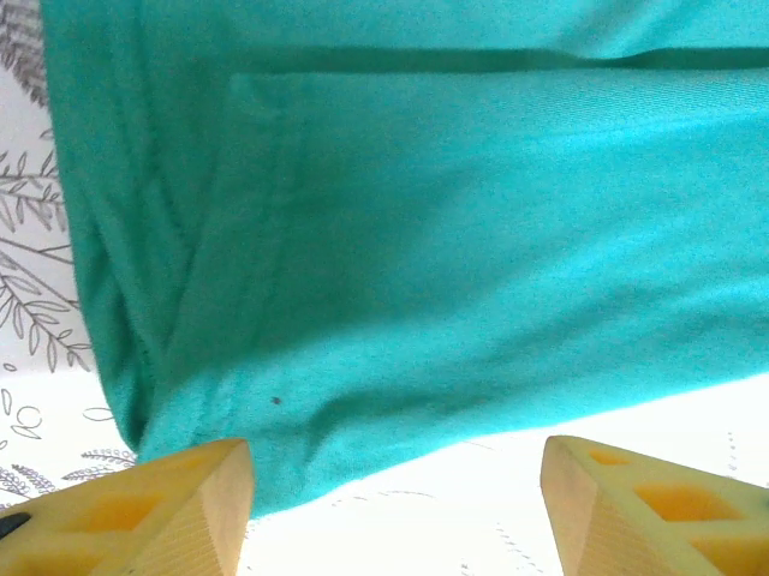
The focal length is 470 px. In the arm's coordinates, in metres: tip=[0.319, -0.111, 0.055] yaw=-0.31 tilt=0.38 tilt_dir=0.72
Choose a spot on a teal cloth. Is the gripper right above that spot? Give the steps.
Teal cloth: at (382, 233)
Spot straight below the gripper: (367, 390)
Gap right in the image ~ 0.006 m
Gap up in the image ~ 0.045 m
Image right, in the arm's axes = (cos(yaw), sin(yaw)) = (cos(-0.31), sin(-0.31)) = (0.952, -0.305)
Image up, in the arm's axes = (-sin(yaw), cos(yaw)) = (0.305, 0.952)
Move = gap right * image right + gap up * image up = 0.006 * (0.952, -0.305) + 0.045 * (0.305, 0.952) = (0.019, 0.041) m
New position = tip + move = (0.319, -0.111) + (0.019, 0.041) = (0.338, -0.070) m
Length of the move = sqrt(0.019**2 + 0.041**2) = 0.045 m
Lined up (within 0.02 m)? 0.045 >= 0.02, so no
